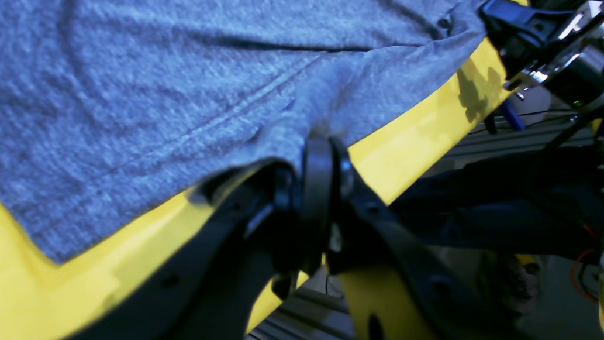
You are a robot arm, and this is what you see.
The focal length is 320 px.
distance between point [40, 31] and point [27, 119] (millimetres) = 47
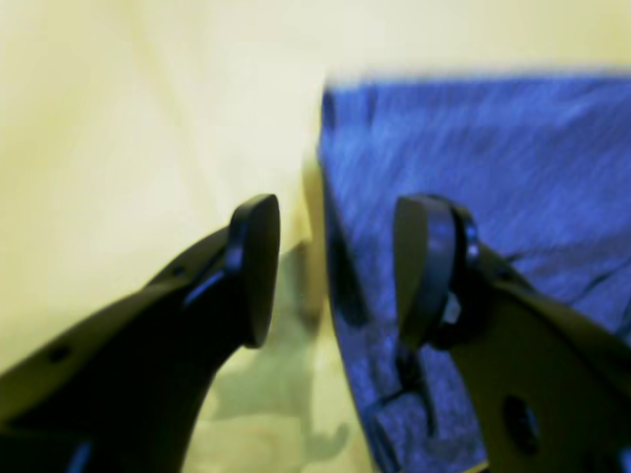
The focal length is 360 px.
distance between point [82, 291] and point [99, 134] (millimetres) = 59
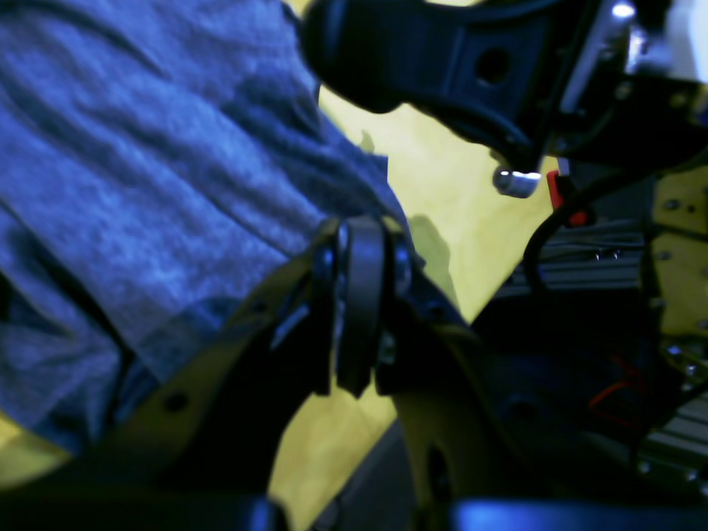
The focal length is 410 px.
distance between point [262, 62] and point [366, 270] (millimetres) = 164
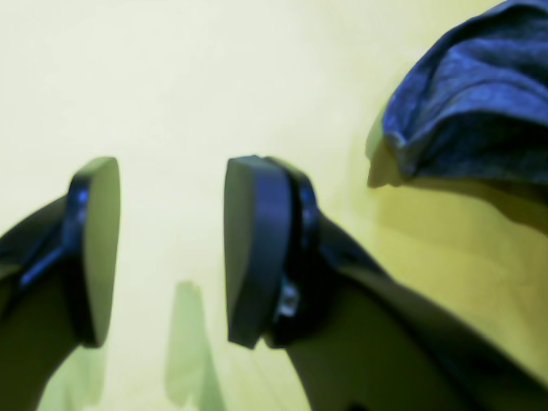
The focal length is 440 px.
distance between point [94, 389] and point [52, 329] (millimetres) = 98
